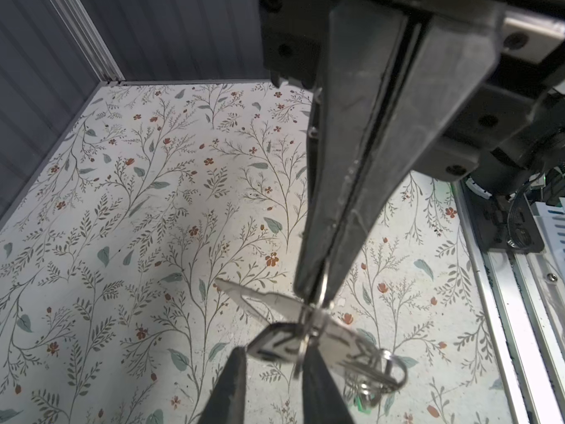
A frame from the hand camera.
Prompt: Is the floral table cover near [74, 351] less than 0.74 meters from where the fingers end? (yes/no)
Response: yes

